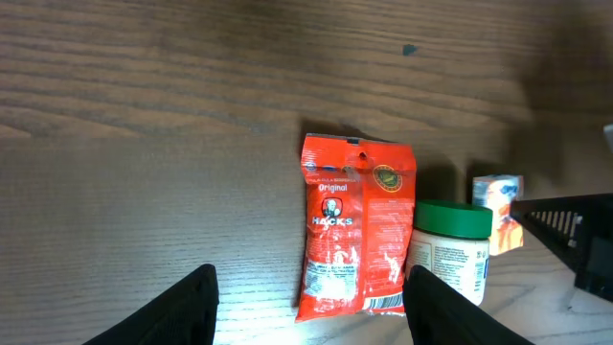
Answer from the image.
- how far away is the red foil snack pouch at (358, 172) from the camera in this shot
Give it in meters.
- 0.265 m
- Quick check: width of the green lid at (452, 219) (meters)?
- 0.027 m
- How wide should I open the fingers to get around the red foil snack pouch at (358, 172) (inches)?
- 3.6 in
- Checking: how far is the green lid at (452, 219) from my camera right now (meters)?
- 0.253 m
